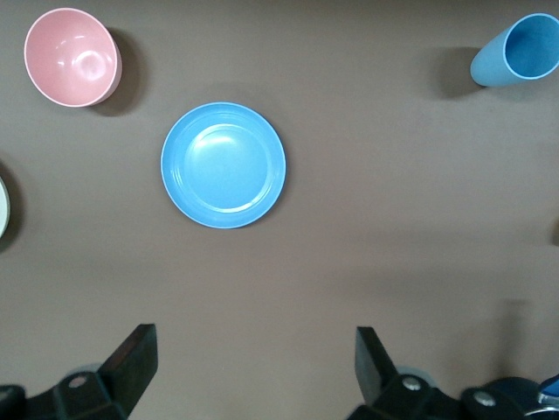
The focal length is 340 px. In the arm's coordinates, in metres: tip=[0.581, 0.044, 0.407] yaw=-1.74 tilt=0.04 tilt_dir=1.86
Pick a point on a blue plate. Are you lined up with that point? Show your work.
Blue plate: pixel (222, 155)
Where the gripper would land: (280, 214)
Offset right in the picture: about -0.093 m
Offset up in the picture: about 0.100 m
Picture right, in the arm's axes = (cos(yaw), sin(yaw)) = (cos(-1.74), sin(-1.74)) = (-0.168, -0.986)
Picture up, in the arm's axes = (-sin(yaw), cos(yaw)) = (0.986, -0.168)
Move = offset right * picture right + offset up * picture up = -0.093 * (-0.168, -0.986) + 0.100 * (0.986, -0.168) = (0.114, 0.075) m
Goal = tip + move = (0.581, 0.044) + (0.114, 0.075) = (0.695, 0.119) m
Distance to move = sqrt(0.114^2 + 0.075^2) = 0.136 m
Lined up (within 0.02 m)? 0.136 >= 0.02, so no
